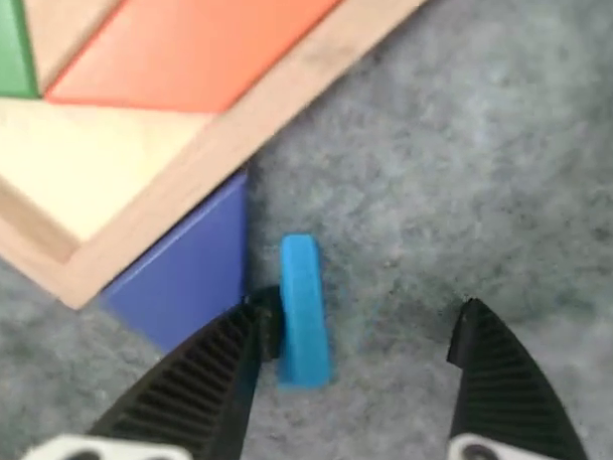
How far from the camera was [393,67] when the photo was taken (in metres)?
0.097

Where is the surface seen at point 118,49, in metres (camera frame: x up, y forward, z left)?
(0.035, 0.087, 0.036)

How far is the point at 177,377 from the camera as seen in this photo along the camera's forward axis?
9.0 cm

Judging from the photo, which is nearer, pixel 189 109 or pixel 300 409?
pixel 189 109

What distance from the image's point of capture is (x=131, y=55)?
0.088m

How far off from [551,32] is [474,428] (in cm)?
7.9

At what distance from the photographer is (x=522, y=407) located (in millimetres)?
85

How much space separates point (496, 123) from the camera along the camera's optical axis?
102mm

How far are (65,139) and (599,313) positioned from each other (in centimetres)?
14.2

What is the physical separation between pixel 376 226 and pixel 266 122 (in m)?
0.039

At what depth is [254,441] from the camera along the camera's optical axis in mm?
148

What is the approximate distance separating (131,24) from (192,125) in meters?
0.022

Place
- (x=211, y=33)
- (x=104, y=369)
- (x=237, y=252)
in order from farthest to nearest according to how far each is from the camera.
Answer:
(x=104, y=369) → (x=237, y=252) → (x=211, y=33)

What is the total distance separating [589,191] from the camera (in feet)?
0.363

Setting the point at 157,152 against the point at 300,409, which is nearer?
the point at 157,152

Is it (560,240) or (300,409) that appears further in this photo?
(300,409)

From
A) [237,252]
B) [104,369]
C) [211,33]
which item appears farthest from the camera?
[104,369]

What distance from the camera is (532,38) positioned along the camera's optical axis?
95 millimetres

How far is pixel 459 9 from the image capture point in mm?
92

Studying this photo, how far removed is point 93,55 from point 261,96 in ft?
0.108

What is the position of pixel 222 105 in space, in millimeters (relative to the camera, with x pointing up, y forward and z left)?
(25, 90, 17)

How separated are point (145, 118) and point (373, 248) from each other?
61 mm

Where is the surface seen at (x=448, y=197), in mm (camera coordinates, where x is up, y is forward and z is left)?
(8, 110, -34)
